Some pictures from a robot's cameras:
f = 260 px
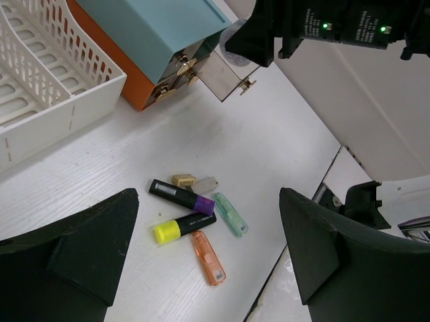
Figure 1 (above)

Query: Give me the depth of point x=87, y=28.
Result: 15.2 in
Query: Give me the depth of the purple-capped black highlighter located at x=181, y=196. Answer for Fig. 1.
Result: 16.0 in
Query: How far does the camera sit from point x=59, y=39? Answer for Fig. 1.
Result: 15.3 in
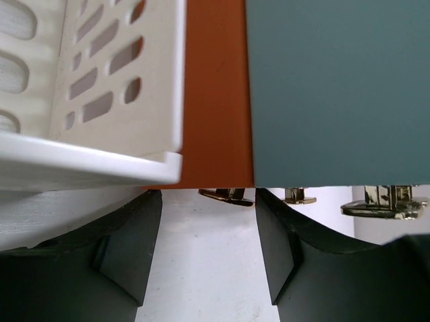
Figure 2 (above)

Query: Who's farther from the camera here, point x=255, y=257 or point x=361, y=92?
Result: Point x=255, y=257
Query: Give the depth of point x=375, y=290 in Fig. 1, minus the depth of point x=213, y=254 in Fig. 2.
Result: -5.1 in
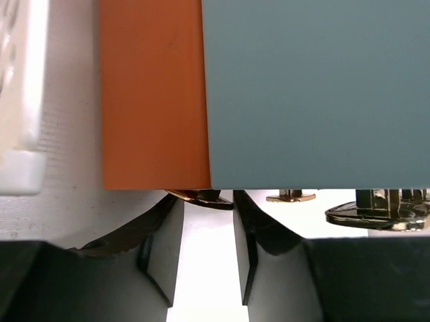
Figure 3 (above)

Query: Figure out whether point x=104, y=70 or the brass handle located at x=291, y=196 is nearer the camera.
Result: Point x=104, y=70
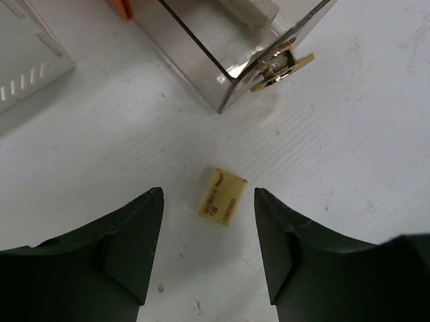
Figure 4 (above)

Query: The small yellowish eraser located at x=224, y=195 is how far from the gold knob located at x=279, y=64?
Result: 3.3 in
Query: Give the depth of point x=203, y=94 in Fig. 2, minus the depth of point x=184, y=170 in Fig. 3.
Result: 1.2 in
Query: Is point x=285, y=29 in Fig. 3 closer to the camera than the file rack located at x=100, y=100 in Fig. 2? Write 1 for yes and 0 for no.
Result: 1
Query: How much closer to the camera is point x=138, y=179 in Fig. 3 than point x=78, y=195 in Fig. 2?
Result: 0.9 in
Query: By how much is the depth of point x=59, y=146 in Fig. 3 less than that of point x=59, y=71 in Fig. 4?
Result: 1.9 in
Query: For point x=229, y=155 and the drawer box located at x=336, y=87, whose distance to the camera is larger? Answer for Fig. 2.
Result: Point x=229, y=155
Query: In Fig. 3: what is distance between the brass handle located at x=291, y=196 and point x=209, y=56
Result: 5.0 in
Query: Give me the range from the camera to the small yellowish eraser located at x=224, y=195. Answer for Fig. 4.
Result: 6.4 in
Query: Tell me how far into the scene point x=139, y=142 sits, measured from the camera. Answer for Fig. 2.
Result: 2.5 in
